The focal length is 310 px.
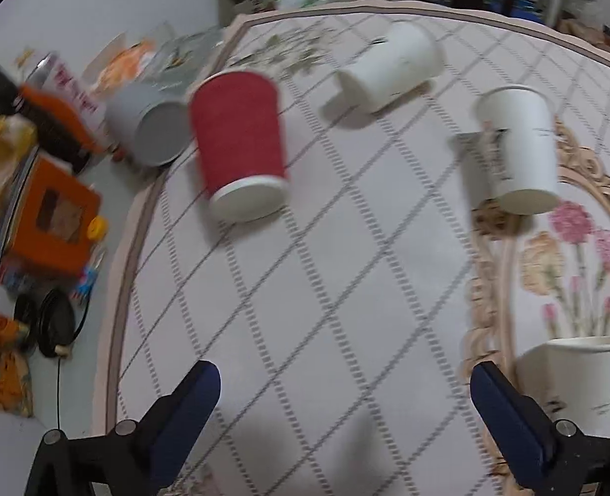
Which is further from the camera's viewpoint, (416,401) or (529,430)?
(416,401)

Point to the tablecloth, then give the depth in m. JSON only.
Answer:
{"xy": [331, 285], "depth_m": 0.219}

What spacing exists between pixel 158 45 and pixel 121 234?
36.0 centimetres

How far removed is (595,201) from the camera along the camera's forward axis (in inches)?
7.12

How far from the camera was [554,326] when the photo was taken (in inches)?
6.42

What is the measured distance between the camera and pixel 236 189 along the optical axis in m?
0.201

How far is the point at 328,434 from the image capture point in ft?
0.598

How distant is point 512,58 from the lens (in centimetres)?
25.8

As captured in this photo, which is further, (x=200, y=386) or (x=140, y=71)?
(x=140, y=71)

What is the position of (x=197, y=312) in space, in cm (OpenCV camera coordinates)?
(-9.1, 5.2, 24.0)

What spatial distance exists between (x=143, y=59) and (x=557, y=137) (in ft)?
1.979

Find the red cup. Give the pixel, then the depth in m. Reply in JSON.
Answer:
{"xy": [241, 146], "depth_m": 0.207}

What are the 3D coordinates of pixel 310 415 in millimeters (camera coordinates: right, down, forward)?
(2, 117, 190)

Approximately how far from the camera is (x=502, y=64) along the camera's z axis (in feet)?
0.846

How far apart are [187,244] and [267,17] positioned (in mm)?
400

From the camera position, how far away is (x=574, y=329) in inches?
6.15

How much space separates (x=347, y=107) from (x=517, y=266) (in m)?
0.212

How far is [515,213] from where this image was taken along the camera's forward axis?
19.7 centimetres

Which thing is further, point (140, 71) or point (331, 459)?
point (140, 71)
